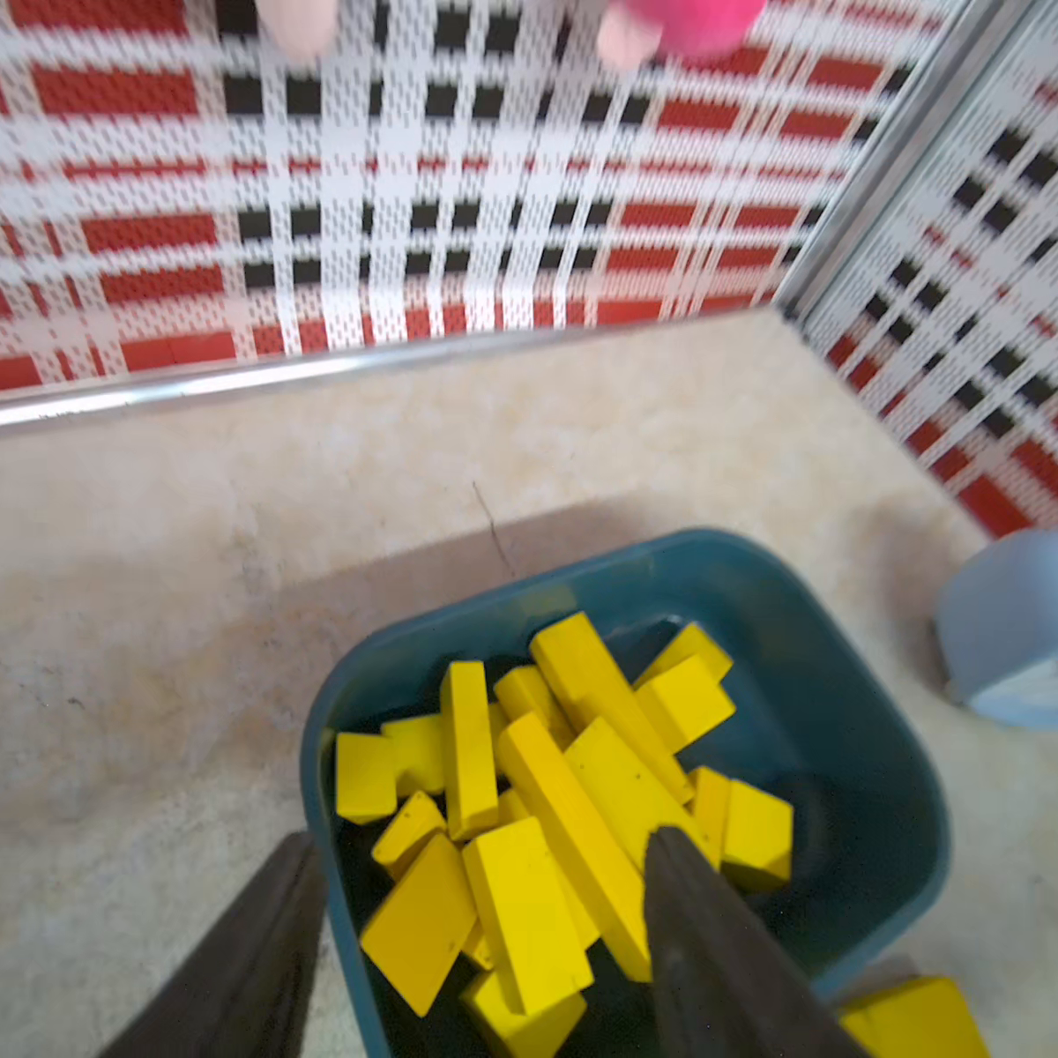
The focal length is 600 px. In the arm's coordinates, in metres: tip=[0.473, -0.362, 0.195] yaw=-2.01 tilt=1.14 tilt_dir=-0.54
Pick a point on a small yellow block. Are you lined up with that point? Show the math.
Small yellow block: at (414, 935)
Spot straight below the gripper: (400, 940)
Gap right in the image ~ 0.006 m
Gap up in the image ~ 0.002 m
Image right, in the arm's axes = (cos(yaw), sin(yaw)) = (cos(-2.01), sin(-2.01)) = (-0.425, -0.905)
Image up, in the arm's axes = (-sin(yaw), cos(yaw)) = (0.905, -0.425)
Move = gap right * image right + gap up * image up = 0.006 * (-0.425, -0.905) + 0.002 * (0.905, -0.425) = (-0.001, -0.006) m
Goal = tip + move = (0.473, -0.362) + (-0.001, -0.006) = (0.472, -0.368) m
Length of the move = sqrt((-0.001)**2 + (-0.006)**2) = 0.006 m
Lined up (within 0.02 m)? 0.006 < 0.02, so yes
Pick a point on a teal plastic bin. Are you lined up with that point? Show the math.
Teal plastic bin: at (815, 740)
Spot straight below the gripper: (400, 940)
Gap right in the image ~ 0.204 m
Gap up in the image ~ 0.084 m
Image right, in the arm's axes = (cos(yaw), sin(yaw)) = (cos(-2.01), sin(-2.01)) = (-0.425, -0.905)
Image up, in the arm's axes = (-sin(yaw), cos(yaw)) = (0.905, -0.425)
Move = gap right * image right + gap up * image up = 0.204 * (-0.425, -0.905) + 0.084 * (0.905, -0.425) = (-0.011, -0.220) m
Goal = tip + move = (0.473, -0.362) + (-0.011, -0.220) = (0.462, -0.582) m
Length of the move = sqrt((-0.011)**2 + (-0.220)**2) = 0.220 m
Lined up (within 0.02 m)? 0.220 >= 0.02, so no
